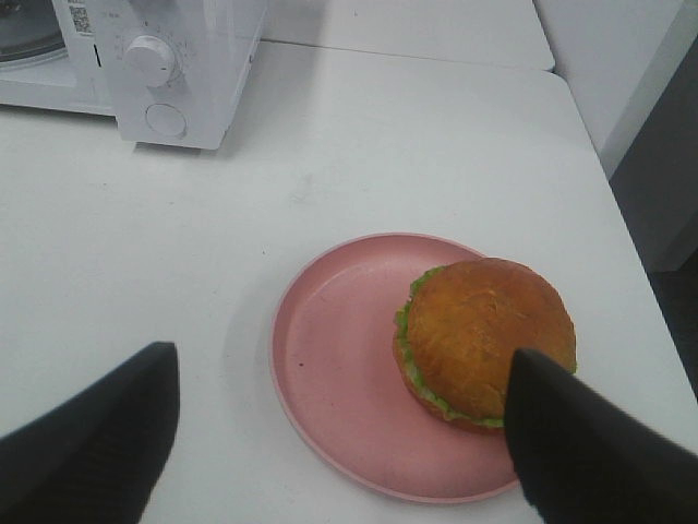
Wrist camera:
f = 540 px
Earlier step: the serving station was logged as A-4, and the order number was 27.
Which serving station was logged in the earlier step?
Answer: A-4
What's the distance from my viewpoint to the point at 637,317? (in centimeters) Just the number.
Answer: 44.0
The burger at 484,332 to the point at 286,239, how far? (in centimeters) Just the number.
Answer: 21.4
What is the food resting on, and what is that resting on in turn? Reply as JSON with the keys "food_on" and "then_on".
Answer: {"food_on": "pink plate", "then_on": "white surface"}
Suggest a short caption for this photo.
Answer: Burger on a pink plate
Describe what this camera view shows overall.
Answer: A burger with a browned bun and green lettuce sits on a round pink plate on a white surface. A white appliance with a round knob stands at the top left. Two dark gripper fingers reach in from the lower corners of the view.
From the viewpoint of this shot, is the round pink plate at 338,361 under 50cm away?
Answer: yes
How far away does the burger at 484,332 sit from the point where this was shot? (in centimeters) Just the number.
Answer: 30.6
